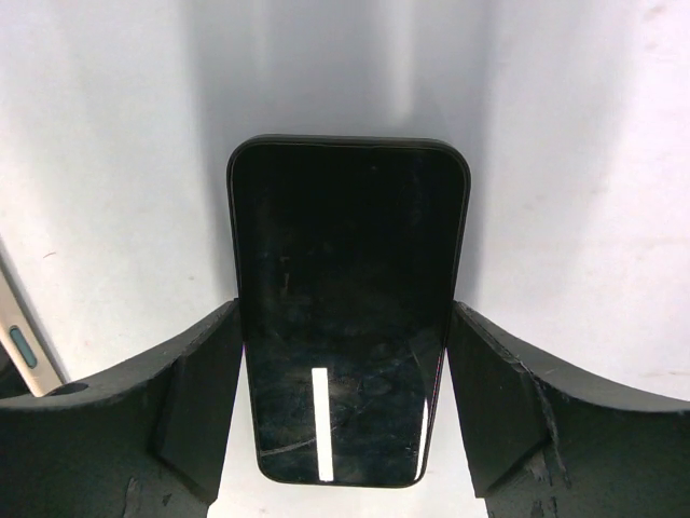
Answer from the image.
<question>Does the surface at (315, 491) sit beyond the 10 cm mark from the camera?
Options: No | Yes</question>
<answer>Yes</answer>
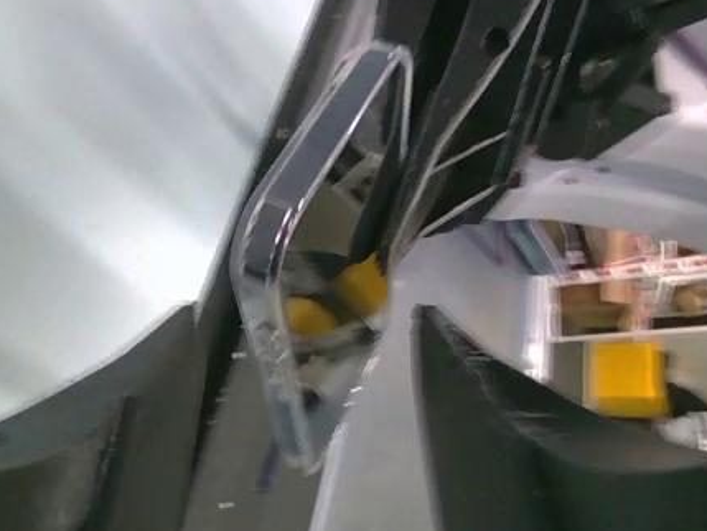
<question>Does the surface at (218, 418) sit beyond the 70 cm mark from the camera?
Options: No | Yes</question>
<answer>No</answer>
